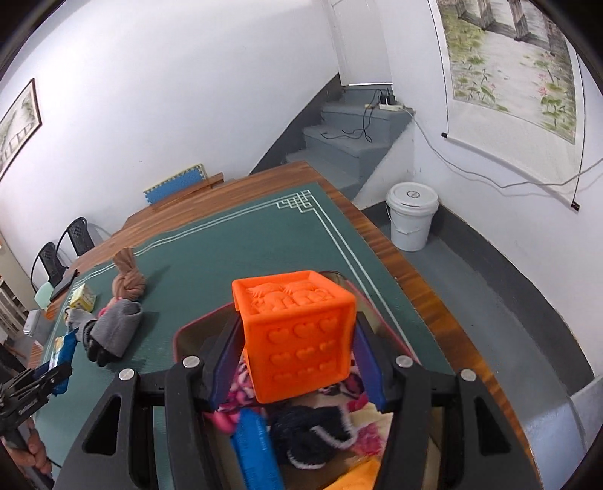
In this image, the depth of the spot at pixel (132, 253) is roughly 333 mm.
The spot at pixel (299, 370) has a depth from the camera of 104 mm.
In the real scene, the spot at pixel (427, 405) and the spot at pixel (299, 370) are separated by 67 mm, point to point.
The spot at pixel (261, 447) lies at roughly 114 mm from the camera.
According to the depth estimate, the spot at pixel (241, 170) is 1912 mm from the camera.
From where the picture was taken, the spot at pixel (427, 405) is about 50 mm away.
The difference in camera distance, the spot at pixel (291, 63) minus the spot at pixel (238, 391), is 1264 mm.
